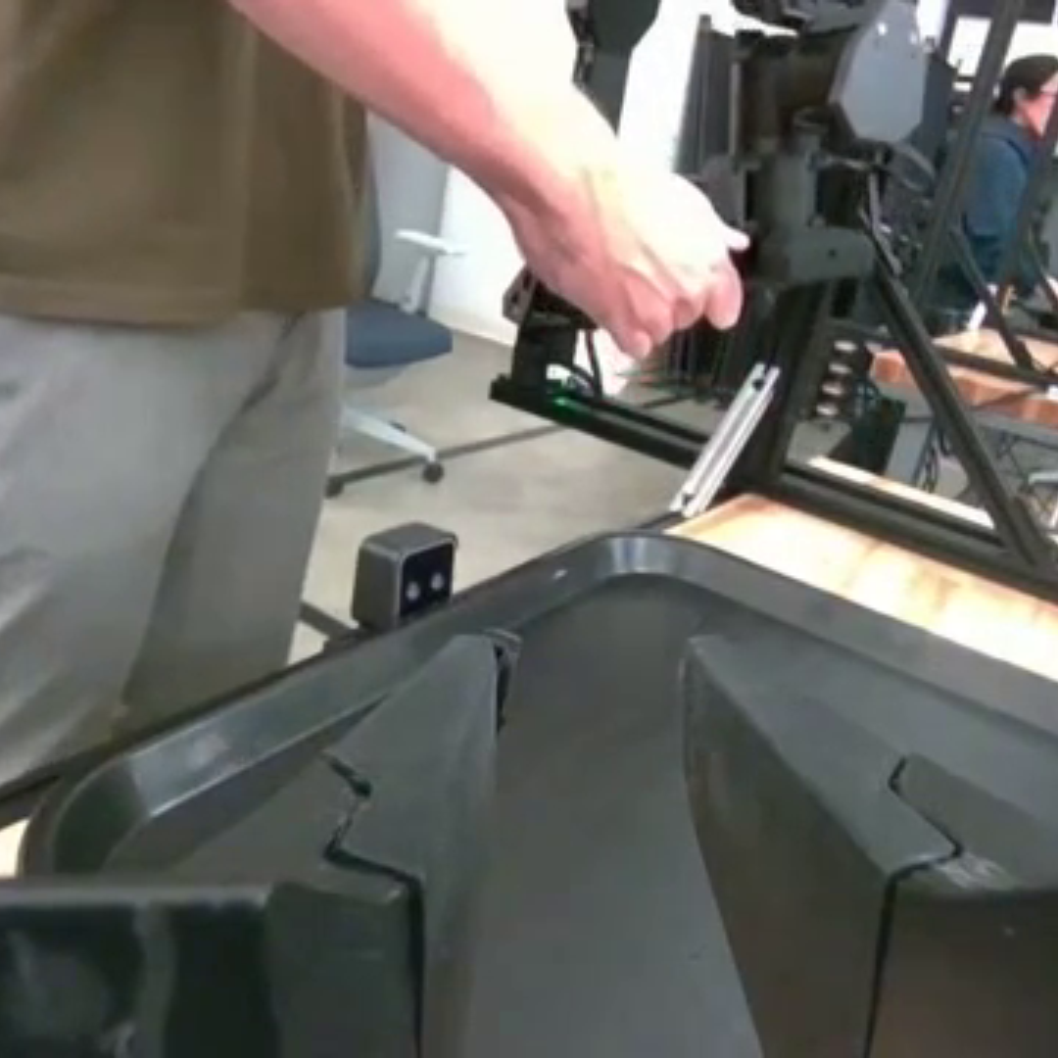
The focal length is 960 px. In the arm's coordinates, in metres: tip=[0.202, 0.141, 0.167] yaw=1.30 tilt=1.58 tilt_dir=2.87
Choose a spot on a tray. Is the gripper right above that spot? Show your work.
Tray: at (609, 636)
Spot straight below the gripper: below the picture
Error right in the picture ≈ 0.058 m
Error up in the picture ≈ 0.363 m
Picture right, in the arm's axes = (cos(yaw), sin(yaw)) = (cos(1.30), sin(1.30)) = (0.267, 0.964)
Picture up, in the arm's axes = (-sin(yaw), cos(yaw)) = (-0.964, 0.267)
Move = error right × picture right + error up × picture up = 0.058 × (0.267, 0.964) + 0.363 × (-0.964, 0.267) = (-0.334, 0.153) m
Goal = tip + move = (0.202, 0.141) + (-0.334, 0.153) = (-0.132, 0.294) m
Distance to move = √((-0.334)² + 0.153²) = 0.367 m
Lined up (within 0.02 m)? 0.367 ≥ 0.02, so no
